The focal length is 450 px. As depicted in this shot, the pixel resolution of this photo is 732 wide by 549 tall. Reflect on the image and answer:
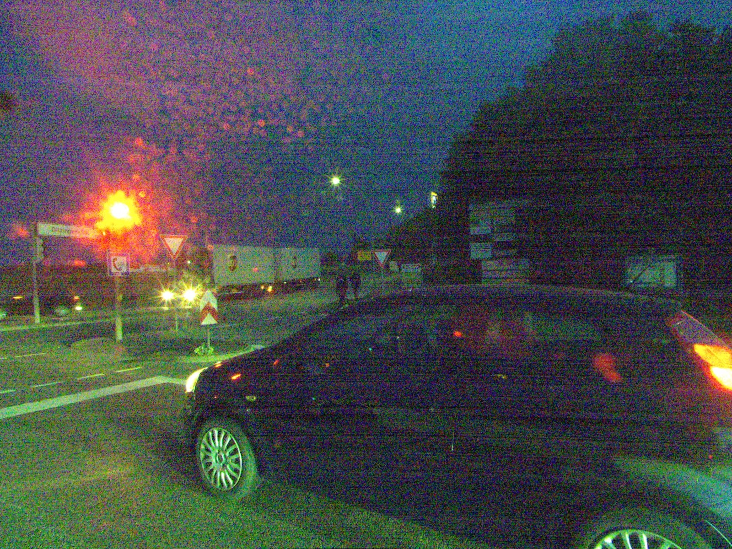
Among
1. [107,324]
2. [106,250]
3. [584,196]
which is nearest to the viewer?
[106,250]

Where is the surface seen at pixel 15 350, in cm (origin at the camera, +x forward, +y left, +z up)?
(1028, 835, -174)

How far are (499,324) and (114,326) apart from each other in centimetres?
1676

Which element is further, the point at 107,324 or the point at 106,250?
the point at 107,324

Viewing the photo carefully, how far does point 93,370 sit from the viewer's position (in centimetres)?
777

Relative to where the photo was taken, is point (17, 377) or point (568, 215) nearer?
point (17, 377)

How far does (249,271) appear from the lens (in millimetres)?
34254

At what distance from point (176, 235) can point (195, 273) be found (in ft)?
54.7

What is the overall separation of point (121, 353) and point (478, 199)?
19.9 m

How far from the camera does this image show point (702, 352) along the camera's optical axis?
6.53 ft

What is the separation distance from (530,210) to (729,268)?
20.8 m

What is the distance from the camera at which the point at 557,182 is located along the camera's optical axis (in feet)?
68.3

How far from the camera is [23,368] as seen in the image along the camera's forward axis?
7.96 metres

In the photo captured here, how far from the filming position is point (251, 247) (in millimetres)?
34747

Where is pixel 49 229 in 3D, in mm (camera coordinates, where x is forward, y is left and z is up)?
(16843, 12278, 1688)

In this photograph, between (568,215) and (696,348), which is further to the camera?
(568,215)

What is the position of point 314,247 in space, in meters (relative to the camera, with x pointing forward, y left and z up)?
(45.20, 5.19, 2.59)

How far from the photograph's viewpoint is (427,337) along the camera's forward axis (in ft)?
9.04

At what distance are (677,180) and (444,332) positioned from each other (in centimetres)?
2763

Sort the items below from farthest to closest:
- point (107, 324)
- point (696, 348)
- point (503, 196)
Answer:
point (503, 196)
point (107, 324)
point (696, 348)

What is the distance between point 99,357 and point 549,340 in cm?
976

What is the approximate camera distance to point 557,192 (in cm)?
2305

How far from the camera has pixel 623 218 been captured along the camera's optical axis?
21416mm
